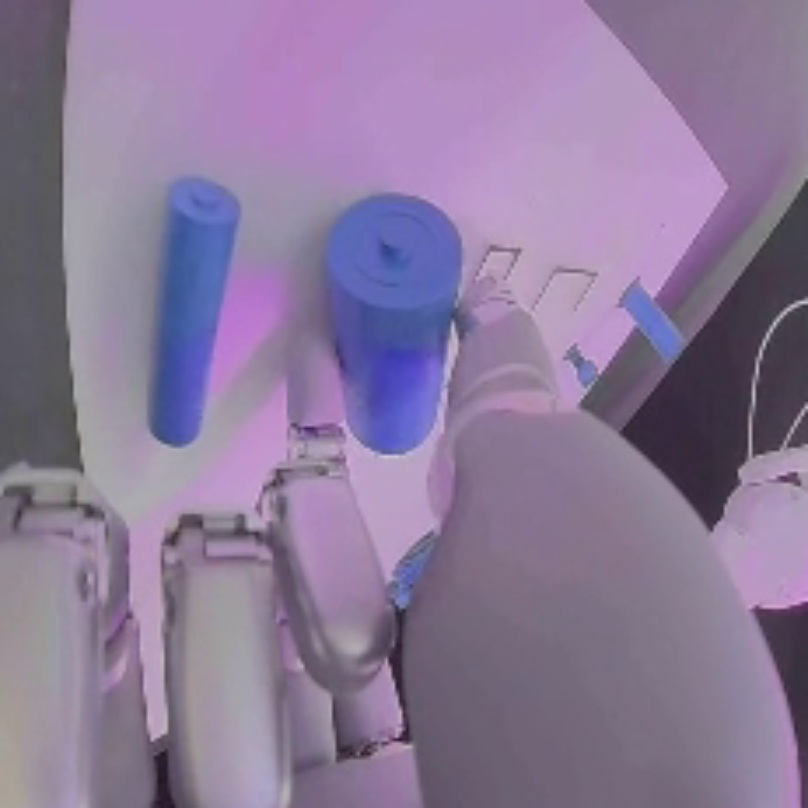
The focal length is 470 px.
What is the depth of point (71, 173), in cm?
6.4
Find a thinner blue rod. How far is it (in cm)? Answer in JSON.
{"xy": [187, 313], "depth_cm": 8.5}
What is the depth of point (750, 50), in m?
0.176
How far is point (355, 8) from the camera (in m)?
0.076
